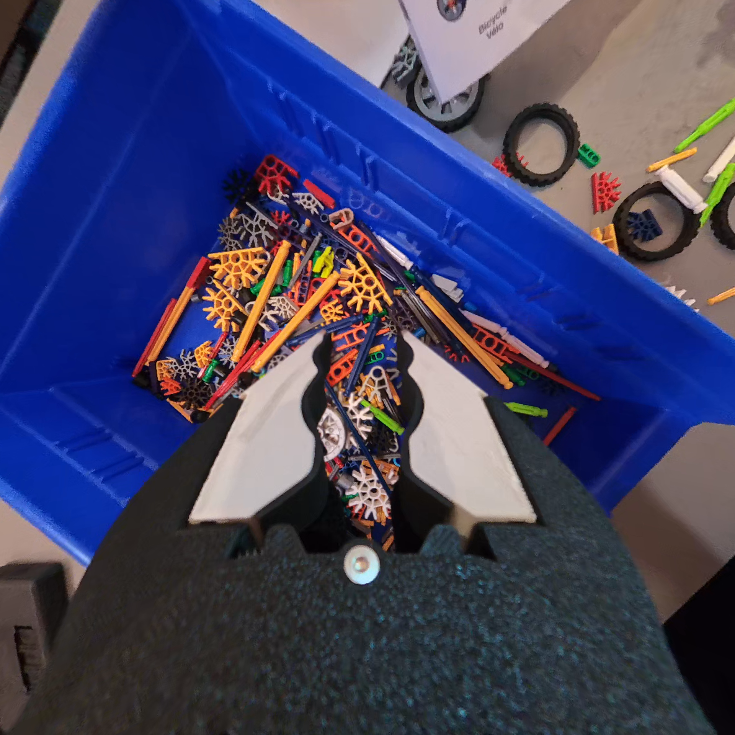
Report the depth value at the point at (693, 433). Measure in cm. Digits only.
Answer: 19.5
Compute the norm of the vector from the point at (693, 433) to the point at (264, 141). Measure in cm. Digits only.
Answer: 32.1
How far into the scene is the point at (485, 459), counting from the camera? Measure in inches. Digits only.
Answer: 2.9
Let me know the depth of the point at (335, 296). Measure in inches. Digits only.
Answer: 7.9
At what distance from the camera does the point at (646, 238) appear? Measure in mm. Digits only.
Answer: 185
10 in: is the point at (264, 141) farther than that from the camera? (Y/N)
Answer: N
